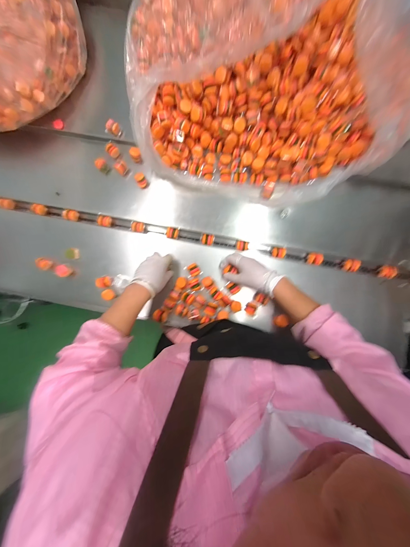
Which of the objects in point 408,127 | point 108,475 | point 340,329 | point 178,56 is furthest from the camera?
point 408,127

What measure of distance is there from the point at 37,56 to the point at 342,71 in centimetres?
75.7

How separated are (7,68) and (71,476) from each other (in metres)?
0.828

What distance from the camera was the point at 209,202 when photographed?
575 mm

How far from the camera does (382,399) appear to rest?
243mm

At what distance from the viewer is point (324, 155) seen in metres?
0.529

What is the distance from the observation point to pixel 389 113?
459mm

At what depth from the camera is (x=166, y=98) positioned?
498 mm

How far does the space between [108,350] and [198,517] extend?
282 millimetres

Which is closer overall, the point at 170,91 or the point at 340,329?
the point at 340,329

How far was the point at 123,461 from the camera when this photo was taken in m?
0.166

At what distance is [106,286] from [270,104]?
0.629 meters

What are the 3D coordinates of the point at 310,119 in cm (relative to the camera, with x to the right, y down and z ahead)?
(26.0, -38.0, 49.7)

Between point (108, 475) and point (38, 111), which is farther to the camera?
point (38, 111)

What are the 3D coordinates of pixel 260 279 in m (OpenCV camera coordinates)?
(0.129, 0.015, 0.466)

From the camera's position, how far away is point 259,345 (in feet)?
1.525

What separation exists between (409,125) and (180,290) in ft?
2.383

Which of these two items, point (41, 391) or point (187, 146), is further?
point (187, 146)

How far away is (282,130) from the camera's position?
0.535m

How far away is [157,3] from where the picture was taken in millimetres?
453

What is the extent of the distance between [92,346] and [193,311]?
0.246m

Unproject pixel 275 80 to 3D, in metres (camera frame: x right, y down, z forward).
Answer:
(0.168, -0.459, 0.480)

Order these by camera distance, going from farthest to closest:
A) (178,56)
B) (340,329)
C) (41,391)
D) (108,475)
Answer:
(178,56) → (340,329) → (41,391) → (108,475)
